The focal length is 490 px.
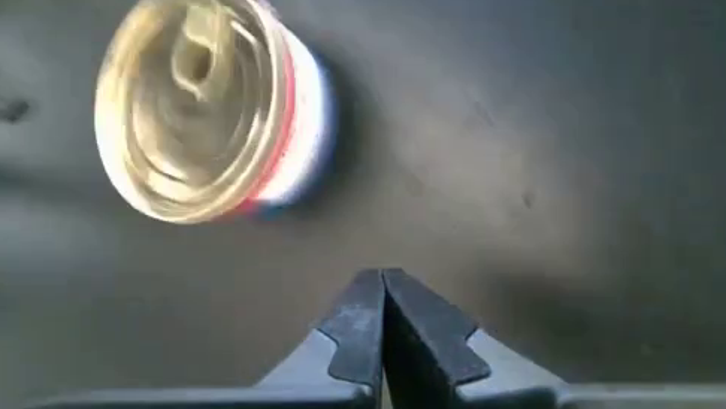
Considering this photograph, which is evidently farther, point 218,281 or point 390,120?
point 218,281

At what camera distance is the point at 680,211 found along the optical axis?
151mm

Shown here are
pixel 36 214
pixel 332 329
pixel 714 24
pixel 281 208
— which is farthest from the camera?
pixel 36 214

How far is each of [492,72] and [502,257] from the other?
2.67 inches

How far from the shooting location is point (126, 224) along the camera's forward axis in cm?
26.5

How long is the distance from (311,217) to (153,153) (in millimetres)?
69

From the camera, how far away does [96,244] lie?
0.276m

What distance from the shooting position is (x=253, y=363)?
217 millimetres

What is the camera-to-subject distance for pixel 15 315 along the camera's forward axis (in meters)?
0.309

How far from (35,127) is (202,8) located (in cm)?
22.0

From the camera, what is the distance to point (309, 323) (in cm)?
20.6

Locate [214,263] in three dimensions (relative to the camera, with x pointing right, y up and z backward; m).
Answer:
(-0.073, -0.029, -0.233)

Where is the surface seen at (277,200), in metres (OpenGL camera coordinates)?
(-0.036, 0.002, -0.198)

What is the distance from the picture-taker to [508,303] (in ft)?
0.561

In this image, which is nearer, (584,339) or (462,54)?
(584,339)

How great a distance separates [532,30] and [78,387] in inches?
11.80

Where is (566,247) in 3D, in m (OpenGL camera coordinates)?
(0.068, -0.014, -0.165)

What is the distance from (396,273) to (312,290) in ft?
0.368

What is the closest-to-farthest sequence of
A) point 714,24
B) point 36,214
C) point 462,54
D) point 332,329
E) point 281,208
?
1. point 332,329
2. point 714,24
3. point 462,54
4. point 281,208
5. point 36,214

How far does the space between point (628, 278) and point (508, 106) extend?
0.069 meters

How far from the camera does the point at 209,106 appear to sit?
17.4cm

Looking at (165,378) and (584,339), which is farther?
(165,378)

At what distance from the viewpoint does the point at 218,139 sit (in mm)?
172
